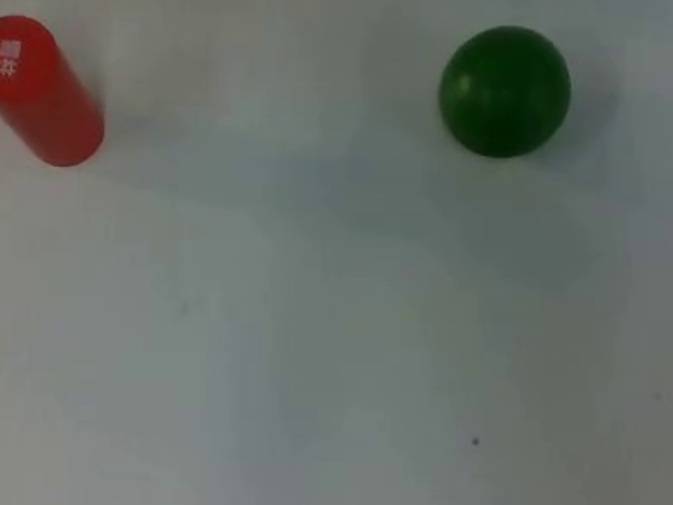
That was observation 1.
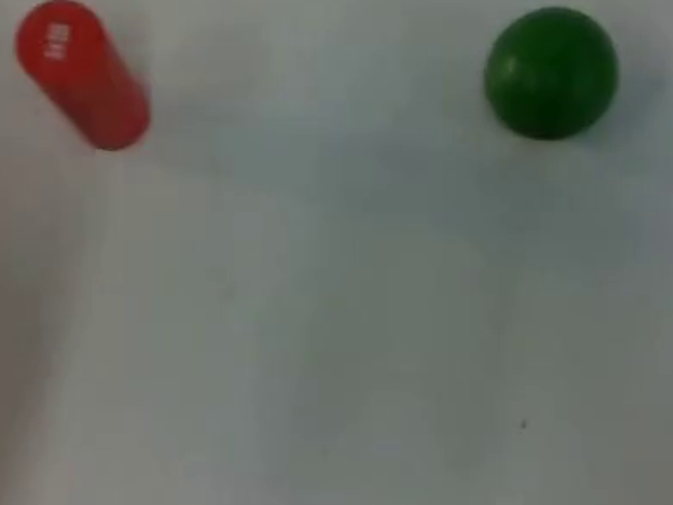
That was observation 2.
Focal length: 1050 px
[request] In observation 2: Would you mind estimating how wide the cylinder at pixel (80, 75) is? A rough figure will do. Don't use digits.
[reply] twenty-six millimetres
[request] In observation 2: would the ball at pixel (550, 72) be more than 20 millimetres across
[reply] yep
